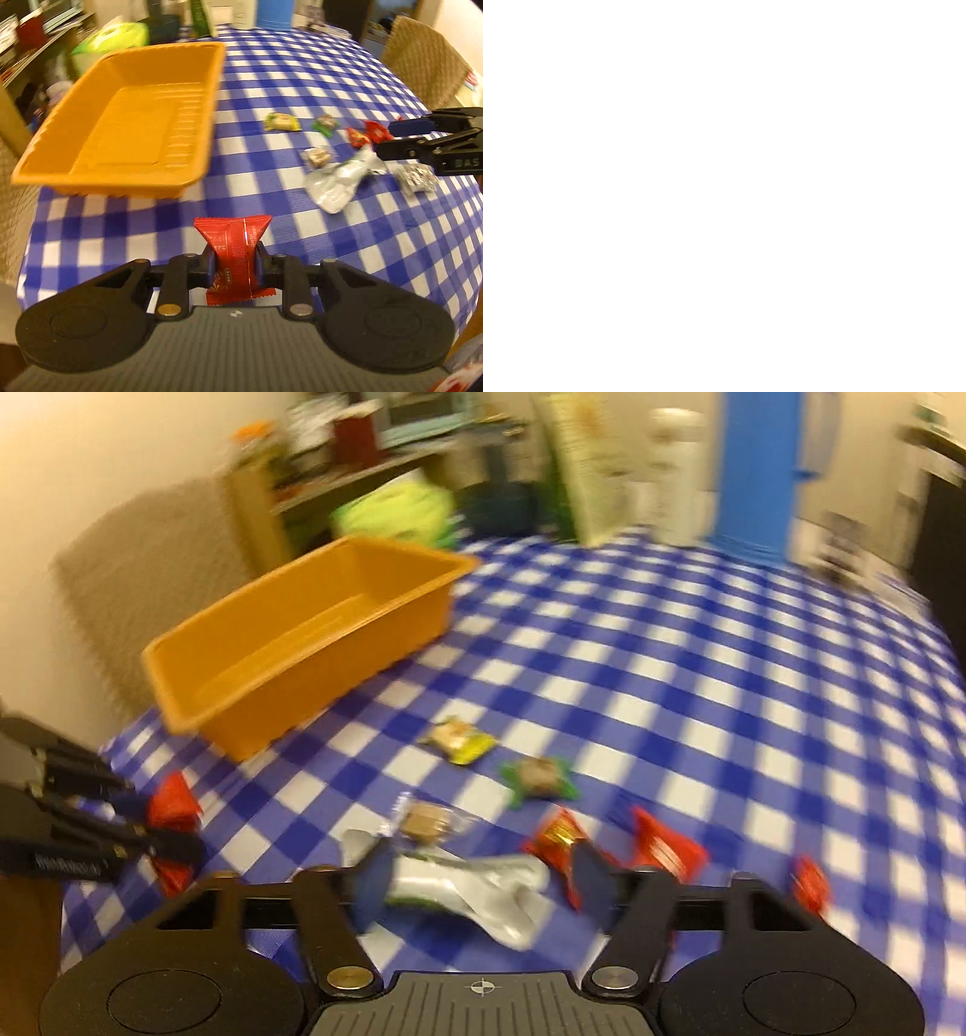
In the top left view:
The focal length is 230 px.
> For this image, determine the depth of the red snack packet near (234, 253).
Roughly 5.1 inches.
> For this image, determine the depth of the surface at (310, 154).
Roughly 9.8 inches.
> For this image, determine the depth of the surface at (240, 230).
Roughly 5.3 inches.
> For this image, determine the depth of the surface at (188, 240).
Roughly 7.6 inches.
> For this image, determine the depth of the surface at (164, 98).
Roughly 12.0 inches.
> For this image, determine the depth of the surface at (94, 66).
Roughly 10.3 inches.
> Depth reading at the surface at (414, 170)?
Roughly 9.2 inches.
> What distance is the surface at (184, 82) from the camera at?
Roughly 12.9 inches.
